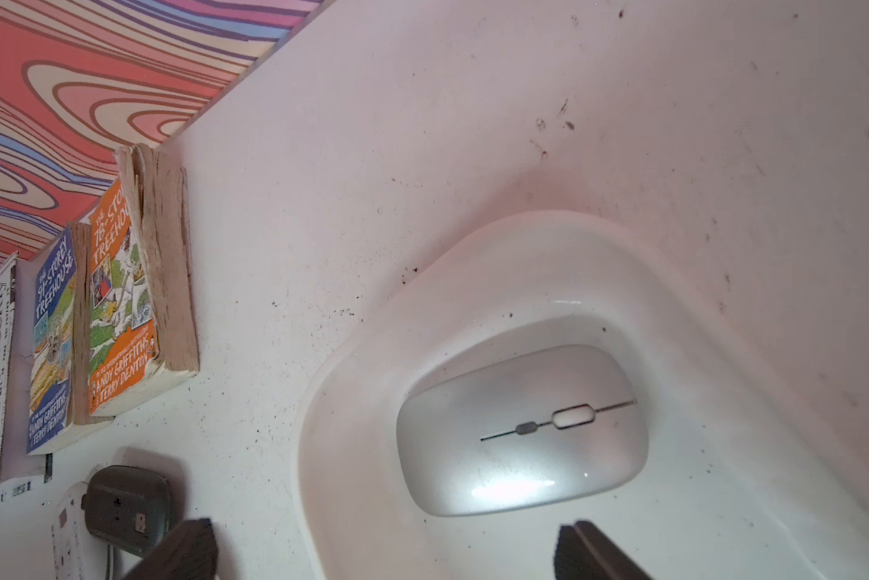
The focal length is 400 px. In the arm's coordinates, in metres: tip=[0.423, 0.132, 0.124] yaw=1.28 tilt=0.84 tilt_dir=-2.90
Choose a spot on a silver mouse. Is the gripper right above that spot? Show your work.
Silver mouse: at (520, 438)
Spot straight below the gripper: (501, 489)
Offset right in the picture ~ 0.010 m
Offset up in the picture ~ 0.020 m
Picture right, in the arm's axes = (cos(yaw), sin(yaw)) = (cos(1.28), sin(1.28)) = (0.287, 0.958)
Picture up, in the arm's axes = (-sin(yaw), cos(yaw)) = (-0.958, 0.287)
Move = offset right * picture right + offset up * picture up = 0.010 * (0.287, 0.958) + 0.020 * (-0.958, 0.287) = (-0.016, 0.015) m
Goal = tip + move = (0.423, 0.132) + (-0.016, 0.015) = (0.407, 0.147) m
Length of the move = sqrt((-0.016)**2 + 0.015**2) = 0.022 m
Lined up (within 0.02 m)? 0.022 >= 0.02, so no
